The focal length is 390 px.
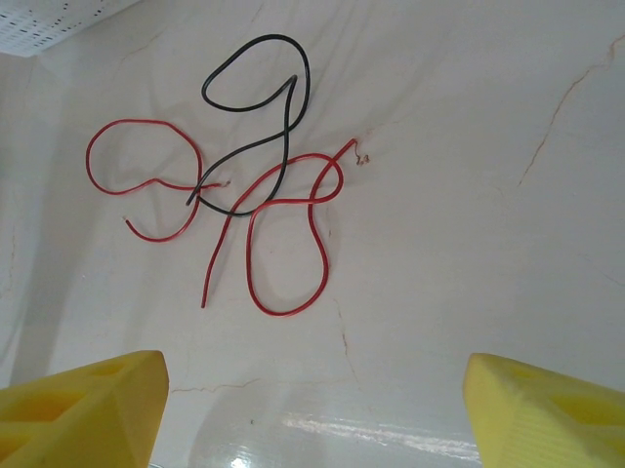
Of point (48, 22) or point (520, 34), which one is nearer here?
point (520, 34)

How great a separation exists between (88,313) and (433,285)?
35.4cm

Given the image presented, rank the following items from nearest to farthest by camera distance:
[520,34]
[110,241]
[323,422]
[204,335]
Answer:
[520,34]
[323,422]
[204,335]
[110,241]

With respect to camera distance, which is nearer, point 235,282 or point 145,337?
point 235,282

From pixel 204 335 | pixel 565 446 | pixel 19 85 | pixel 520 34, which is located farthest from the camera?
pixel 19 85

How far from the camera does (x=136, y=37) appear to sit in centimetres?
41.8

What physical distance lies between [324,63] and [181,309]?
0.236 metres

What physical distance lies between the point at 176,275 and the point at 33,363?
9.93 inches

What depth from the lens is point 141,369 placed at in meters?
0.082

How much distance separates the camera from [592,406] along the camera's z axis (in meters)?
0.071

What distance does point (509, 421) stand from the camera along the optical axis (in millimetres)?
74

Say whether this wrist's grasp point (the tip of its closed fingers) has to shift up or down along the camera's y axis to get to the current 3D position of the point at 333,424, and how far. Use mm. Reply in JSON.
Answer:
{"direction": "down", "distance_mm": 94}

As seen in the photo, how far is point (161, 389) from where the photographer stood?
93 mm

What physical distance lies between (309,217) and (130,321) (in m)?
0.215

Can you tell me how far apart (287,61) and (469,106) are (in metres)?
0.151

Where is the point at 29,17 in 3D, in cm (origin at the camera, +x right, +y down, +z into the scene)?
(-30.6, -23.7, 41.5)

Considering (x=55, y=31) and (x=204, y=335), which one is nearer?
(x=204, y=335)

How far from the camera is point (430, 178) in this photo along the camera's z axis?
24.3 centimetres

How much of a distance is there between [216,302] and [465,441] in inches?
8.00

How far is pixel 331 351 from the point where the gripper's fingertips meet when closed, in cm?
17.4

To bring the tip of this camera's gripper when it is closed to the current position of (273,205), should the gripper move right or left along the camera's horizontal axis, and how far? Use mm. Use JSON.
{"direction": "left", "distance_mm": 30}

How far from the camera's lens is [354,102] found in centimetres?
27.6

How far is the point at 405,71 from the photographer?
10.20 inches

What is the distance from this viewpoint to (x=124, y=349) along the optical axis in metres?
0.366

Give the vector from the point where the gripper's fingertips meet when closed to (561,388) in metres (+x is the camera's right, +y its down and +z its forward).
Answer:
(0.046, -0.004, -0.022)

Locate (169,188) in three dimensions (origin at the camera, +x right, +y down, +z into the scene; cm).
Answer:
(-13.3, -4.3, 36.1)

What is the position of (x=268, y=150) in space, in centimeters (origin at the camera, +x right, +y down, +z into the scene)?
(-3.4, -6.7, 30.9)
